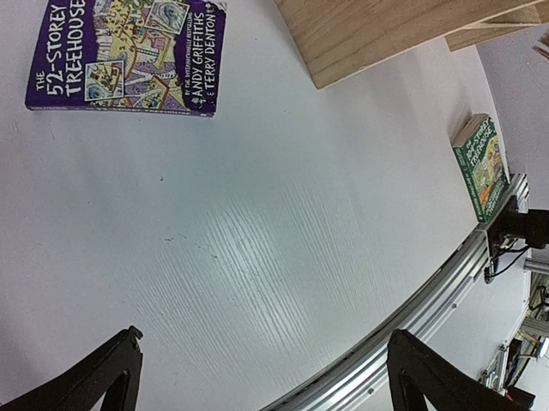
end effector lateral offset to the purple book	left 15.3 cm
